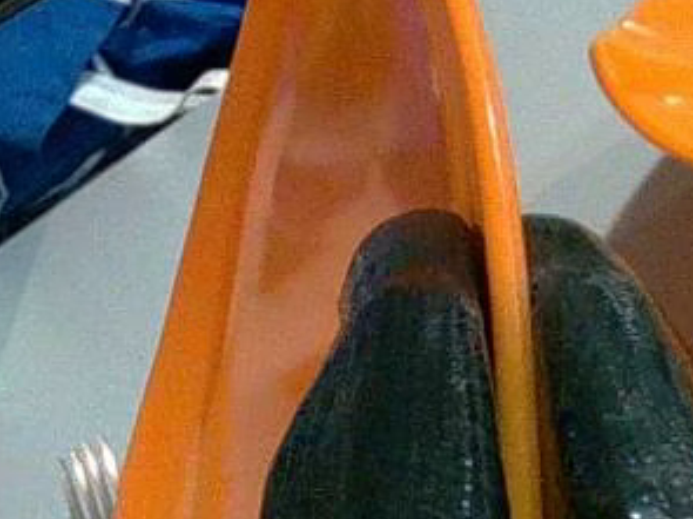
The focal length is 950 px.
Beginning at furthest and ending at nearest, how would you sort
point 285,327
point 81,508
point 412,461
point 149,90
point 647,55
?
1. point 149,90
2. point 81,508
3. point 647,55
4. point 285,327
5. point 412,461

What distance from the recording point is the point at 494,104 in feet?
0.270

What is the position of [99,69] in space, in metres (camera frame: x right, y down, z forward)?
(-0.207, -0.161, 0.796)

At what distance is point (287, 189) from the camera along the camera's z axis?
200 millimetres

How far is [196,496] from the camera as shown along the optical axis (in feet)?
0.771

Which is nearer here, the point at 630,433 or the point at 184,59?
the point at 630,433

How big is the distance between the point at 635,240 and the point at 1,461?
0.977 feet

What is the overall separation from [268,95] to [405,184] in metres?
0.070

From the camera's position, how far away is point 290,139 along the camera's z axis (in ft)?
0.647

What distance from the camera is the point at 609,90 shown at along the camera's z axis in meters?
0.236

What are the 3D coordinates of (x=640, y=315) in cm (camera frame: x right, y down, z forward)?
(2.2, 0.4, 7.1)

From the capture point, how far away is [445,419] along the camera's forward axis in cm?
6.3

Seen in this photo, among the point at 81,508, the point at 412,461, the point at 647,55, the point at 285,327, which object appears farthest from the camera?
the point at 81,508

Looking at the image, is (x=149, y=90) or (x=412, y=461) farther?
(x=149, y=90)

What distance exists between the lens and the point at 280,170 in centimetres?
20.3

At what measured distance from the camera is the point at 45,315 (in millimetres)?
552

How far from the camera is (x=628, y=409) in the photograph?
0.209 ft

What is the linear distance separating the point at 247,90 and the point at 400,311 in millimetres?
149

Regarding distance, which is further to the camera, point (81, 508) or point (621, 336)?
point (81, 508)

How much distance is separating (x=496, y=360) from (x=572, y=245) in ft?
0.044

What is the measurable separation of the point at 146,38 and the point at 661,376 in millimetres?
794

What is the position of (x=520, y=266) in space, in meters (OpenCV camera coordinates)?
(0.014, 0.001, 0.076)

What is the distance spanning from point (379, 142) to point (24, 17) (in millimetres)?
731
